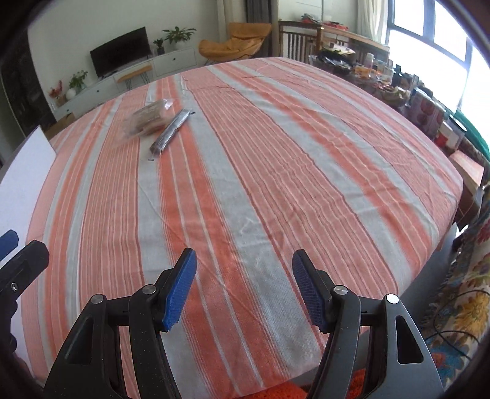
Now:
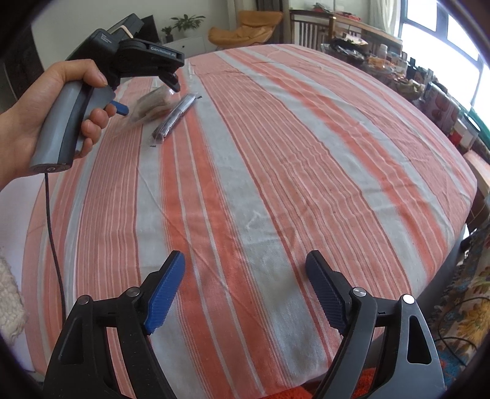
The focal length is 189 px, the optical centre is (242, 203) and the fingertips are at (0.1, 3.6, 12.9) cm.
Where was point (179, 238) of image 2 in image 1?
[179, 244]
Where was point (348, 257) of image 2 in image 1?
[334, 256]
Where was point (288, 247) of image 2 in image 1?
[277, 249]
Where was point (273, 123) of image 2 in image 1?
[262, 137]
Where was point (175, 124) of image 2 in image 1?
[171, 139]
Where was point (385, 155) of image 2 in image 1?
[367, 162]
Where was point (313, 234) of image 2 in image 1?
[300, 237]
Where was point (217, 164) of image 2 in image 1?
[212, 176]
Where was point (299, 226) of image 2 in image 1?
[287, 230]
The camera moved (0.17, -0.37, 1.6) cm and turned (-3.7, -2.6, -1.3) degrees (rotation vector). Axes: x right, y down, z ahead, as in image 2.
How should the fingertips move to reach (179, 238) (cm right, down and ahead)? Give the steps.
Same point in image 1: (179, 244)
Lens distortion: small
Without the rotation = (179, 244) rotated by (3.7, 2.6, 1.3) degrees = (188, 230)
Shift in x = 188 - 179 = 9 px, too small to triangulate
Estimated depth ≈ 13.4 cm
Right of the camera ≈ -4.7 cm
Down from the camera ≈ 2.6 cm
From the fingertips = (right, down, depth) - fingertips = (-4.7, 2.6, 13.4) - (0.1, 3.6, 12.9) = (-4.8, -1.0, 0.5) cm
Would the fingertips close on that exact spot? maybe
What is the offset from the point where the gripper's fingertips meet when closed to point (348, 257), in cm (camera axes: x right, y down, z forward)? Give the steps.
Same point in image 1: (334, 256)
Lens distortion: too large to triangulate
Estimated depth ≈ 11.3 cm
Right of the camera ≈ 7.4 cm
Down from the camera ≈ 3.8 cm
From the fingertips = (right, down, depth) - fingertips = (7.4, 3.8, 11.3) - (0.1, 3.6, 12.9) = (7.3, 0.2, -1.6) cm
Would the fingertips close on that exact spot? no
